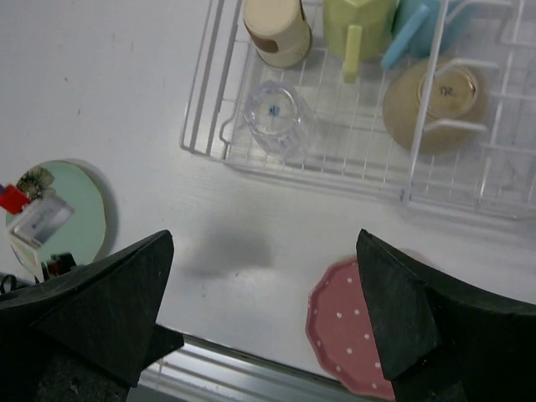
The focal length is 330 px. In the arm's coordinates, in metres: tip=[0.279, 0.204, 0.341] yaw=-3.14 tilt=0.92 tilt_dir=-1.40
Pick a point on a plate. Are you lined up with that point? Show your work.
Plate: at (337, 327)
Where the gripper would land if it went straight down: (323, 218)
Offset right in the image ≈ 0.021 m
Offset up in the image ≈ -0.152 m
Image right, in the arm's axes = (cos(yaw), sin(yaw)) = (cos(-3.14), sin(-3.14)) = (-1.000, -0.002)
Image up, in the arm's axes = (-sin(yaw), cos(yaw)) = (0.002, -1.000)
Move = offset right × image right + offset up × image up = 0.021 × (-1.000, -0.002) + (-0.152) × (0.002, -1.000) = (-0.021, 0.152) m
Target = tip + move = (0.279, 0.204) + (-0.021, 0.152) = (0.258, 0.356) m
Length of the move = √((-0.021)² + 0.152²) = 0.153 m
Lined up (within 0.02 m)? 0.153 ≥ 0.02, so no
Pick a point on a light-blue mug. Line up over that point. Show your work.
Light-blue mug: at (415, 17)
Where the gripper would land if it went straight down: (323, 218)
Offset right in the image ≈ 0.104 m
Offset up in the image ≈ 0.208 m
Image right, in the arm's axes = (cos(yaw), sin(yaw)) = (cos(-3.14), sin(-3.14)) = (-1.000, -0.002)
Image up, in the arm's axes = (-sin(yaw), cos(yaw)) = (0.002, -1.000)
Move = offset right × image right + offset up × image up = 0.104 × (-1.000, -0.002) + 0.208 × (0.002, -1.000) = (-0.104, -0.208) m
Target = tip + move = (0.279, 0.204) + (-0.104, -0.208) = (0.175, -0.004) m
Length of the move = √((-0.104)² + (-0.208)²) = 0.233 m
Already lined up (within 0.02 m)? 0.233 ≥ 0.02, so no
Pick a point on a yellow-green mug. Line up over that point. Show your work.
Yellow-green mug: at (358, 25)
Where the gripper would land if it went straight down: (323, 218)
Offset right in the image ≈ 0.047 m
Offset up in the image ≈ 0.204 m
Image right, in the arm's axes = (cos(yaw), sin(yaw)) = (cos(-3.14), sin(-3.14)) = (-1.000, -0.002)
Image up, in the arm's axes = (-sin(yaw), cos(yaw)) = (0.002, -1.000)
Move = offset right × image right + offset up × image up = 0.047 × (-1.000, -0.002) + 0.204 × (0.002, -1.000) = (-0.047, -0.204) m
Target = tip + move = (0.279, 0.204) + (-0.047, -0.204) = (0.232, 0.000) m
Length of the move = √((-0.047)² + (-0.204)²) = 0.209 m
Already lined up (within 0.02 m)? 0.209 ≥ 0.02, so no
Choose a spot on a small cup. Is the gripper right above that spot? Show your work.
Small cup: at (276, 24)
Where the gripper would land if it went straight down: (323, 218)
Offset right in the image ≈ -0.039 m
Offset up in the image ≈ 0.215 m
Image right, in the arm's axes = (cos(yaw), sin(yaw)) = (cos(-3.14), sin(-3.14)) = (-1.000, -0.002)
Image up, in the arm's axes = (-sin(yaw), cos(yaw)) = (0.002, -1.000)
Move = offset right × image right + offset up × image up = -0.039 × (-1.000, -0.002) + 0.215 × (0.002, -1.000) = (0.039, -0.215) m
Target = tip + move = (0.279, 0.204) + (0.039, -0.215) = (0.318, -0.011) m
Length of the move = √(0.039² + (-0.215)²) = 0.219 m
Lined up (within 0.02 m)? 0.219 ≥ 0.02, so no
